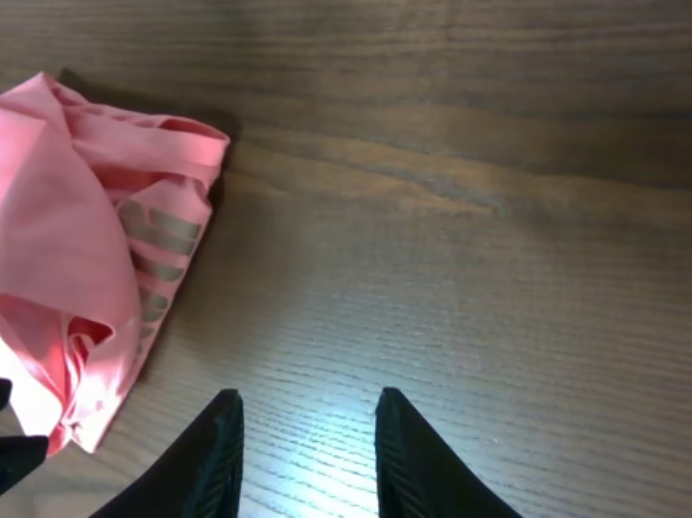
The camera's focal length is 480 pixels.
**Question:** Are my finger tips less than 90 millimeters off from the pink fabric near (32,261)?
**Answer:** Nope

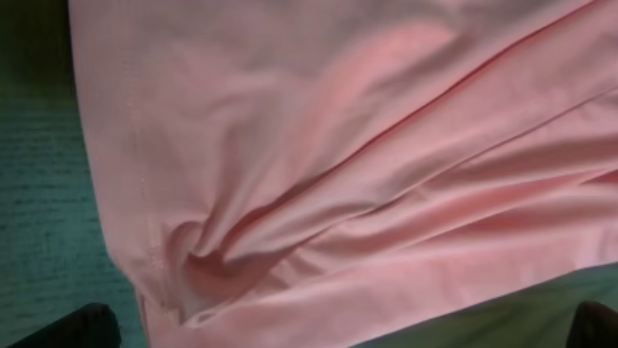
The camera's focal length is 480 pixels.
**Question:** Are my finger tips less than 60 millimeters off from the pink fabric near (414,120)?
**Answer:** Nope

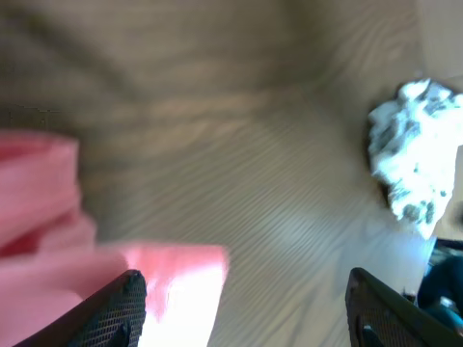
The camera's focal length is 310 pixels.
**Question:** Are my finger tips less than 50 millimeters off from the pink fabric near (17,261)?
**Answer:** Nope

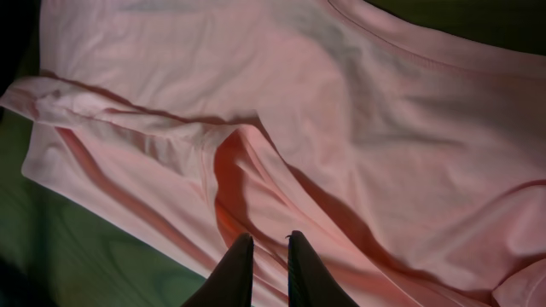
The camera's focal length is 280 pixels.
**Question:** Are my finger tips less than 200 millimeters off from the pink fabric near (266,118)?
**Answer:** Yep

